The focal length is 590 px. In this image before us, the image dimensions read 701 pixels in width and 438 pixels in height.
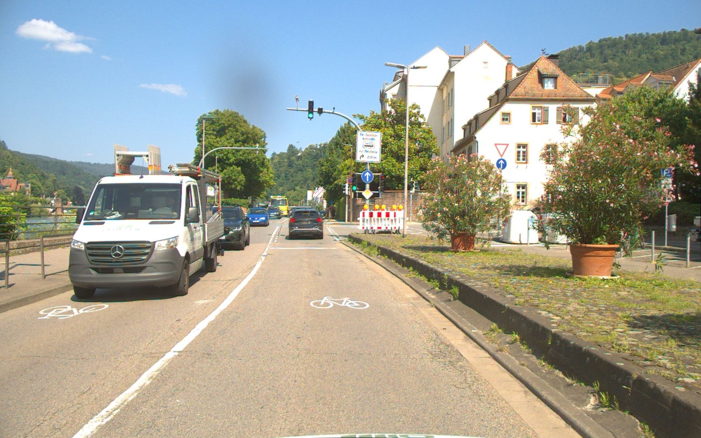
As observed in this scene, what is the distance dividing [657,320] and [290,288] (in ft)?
23.5

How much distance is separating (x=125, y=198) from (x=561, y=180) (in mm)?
8944

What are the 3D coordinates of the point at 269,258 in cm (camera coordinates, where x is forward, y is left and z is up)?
(1859, 273, -129)

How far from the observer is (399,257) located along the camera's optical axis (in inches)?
644

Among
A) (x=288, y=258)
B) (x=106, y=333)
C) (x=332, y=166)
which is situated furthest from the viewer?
(x=332, y=166)

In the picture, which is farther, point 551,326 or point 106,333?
point 106,333

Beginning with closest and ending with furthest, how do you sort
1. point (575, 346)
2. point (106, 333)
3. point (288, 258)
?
point (575, 346), point (106, 333), point (288, 258)

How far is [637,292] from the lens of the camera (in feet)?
27.3

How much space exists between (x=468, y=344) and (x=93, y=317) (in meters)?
5.44

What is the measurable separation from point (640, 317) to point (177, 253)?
25.1ft

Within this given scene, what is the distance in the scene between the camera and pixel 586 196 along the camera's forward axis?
10.1 metres

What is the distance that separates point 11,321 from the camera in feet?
28.1

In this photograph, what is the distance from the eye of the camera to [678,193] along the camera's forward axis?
9548mm

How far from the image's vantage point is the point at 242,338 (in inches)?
280

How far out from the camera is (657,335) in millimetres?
5348

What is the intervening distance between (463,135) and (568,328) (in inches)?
2191

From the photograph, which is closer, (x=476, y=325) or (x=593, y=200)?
(x=476, y=325)

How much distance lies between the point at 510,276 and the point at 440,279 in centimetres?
172

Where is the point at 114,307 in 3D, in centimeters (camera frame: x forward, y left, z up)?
(979, 402, -145)

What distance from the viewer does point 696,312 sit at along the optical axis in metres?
6.43

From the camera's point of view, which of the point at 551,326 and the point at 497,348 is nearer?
the point at 551,326

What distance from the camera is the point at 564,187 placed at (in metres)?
10.0

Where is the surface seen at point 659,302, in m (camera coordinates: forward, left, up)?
(7.22, -3.72, -1.01)
